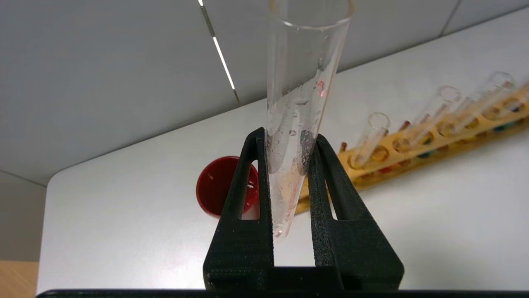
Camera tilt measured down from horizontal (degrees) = 63 degrees
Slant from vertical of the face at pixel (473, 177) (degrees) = 90 degrees
